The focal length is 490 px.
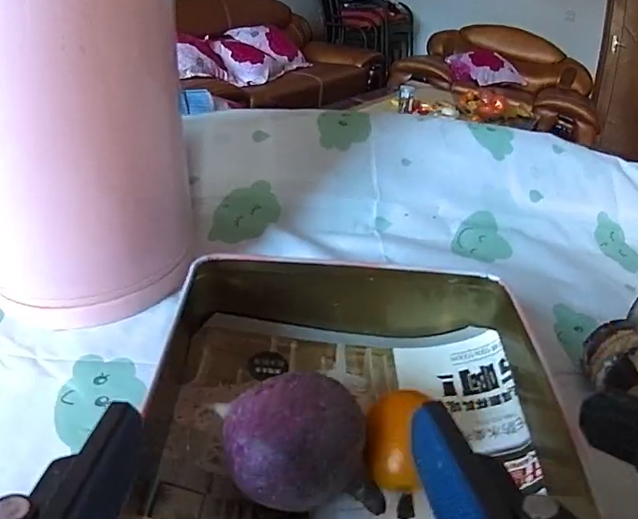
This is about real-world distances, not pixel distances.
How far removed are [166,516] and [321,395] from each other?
7.3 cm

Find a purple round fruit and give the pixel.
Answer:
(292,439)

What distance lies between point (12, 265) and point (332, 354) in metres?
0.17

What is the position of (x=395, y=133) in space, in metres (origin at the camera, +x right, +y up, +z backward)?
(0.064, 0.104, -0.396)

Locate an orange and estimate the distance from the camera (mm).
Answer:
(393, 436), 160 mm

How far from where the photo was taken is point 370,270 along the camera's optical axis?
0.23 meters

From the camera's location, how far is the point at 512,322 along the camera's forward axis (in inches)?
8.33

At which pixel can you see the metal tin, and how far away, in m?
(352, 281), 0.232 m

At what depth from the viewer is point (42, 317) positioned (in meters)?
0.23

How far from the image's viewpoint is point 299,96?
101.02 inches

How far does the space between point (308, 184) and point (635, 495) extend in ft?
0.97

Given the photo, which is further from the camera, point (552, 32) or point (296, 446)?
point (552, 32)

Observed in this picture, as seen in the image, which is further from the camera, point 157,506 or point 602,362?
point 602,362

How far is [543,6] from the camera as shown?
3459 mm

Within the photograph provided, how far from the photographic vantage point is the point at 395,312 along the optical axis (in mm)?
242

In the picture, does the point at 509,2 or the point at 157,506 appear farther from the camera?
the point at 509,2

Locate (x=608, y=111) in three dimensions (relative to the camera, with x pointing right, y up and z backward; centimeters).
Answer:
(254.8, 130.1, -360.9)

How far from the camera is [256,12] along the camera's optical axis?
3.09 metres

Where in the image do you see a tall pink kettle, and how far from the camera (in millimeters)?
[66, 97], 193 millimeters

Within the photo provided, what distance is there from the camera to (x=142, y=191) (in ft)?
0.80

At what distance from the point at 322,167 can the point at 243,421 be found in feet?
0.84
